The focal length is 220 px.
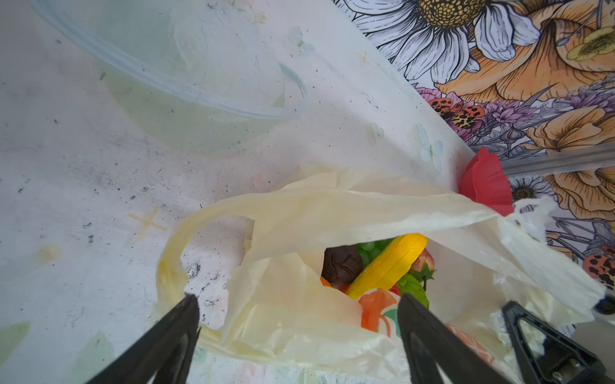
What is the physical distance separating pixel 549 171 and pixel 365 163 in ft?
2.10

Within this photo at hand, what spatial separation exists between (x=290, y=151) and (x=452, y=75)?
1.391 ft

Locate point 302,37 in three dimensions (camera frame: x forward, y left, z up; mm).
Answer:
(338, -3, 217)

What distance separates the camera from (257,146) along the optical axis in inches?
10.62

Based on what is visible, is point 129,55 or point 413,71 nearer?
point 129,55

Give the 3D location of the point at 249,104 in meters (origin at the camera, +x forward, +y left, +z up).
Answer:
(0.273, 0.064, 0.095)

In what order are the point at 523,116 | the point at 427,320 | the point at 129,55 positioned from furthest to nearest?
1. the point at 523,116
2. the point at 129,55
3. the point at 427,320

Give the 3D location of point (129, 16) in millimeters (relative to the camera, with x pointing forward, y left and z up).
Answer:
(217, 172, 159)

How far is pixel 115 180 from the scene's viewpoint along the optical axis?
19.2 cm

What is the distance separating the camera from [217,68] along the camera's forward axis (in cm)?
25.8

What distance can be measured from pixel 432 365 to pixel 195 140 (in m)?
0.25

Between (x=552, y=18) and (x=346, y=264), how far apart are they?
1.608ft

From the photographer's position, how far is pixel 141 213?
0.20m

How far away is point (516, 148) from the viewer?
0.62 metres

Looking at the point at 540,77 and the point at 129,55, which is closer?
the point at 129,55

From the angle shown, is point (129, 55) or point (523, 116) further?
point (523, 116)

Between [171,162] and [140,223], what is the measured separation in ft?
0.20

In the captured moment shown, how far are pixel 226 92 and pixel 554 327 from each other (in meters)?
0.41

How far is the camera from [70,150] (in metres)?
0.18

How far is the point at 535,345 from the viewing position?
0.22 metres

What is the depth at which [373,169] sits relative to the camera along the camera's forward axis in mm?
387

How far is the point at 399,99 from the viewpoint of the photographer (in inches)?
18.19

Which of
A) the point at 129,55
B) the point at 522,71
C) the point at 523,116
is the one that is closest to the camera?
the point at 129,55
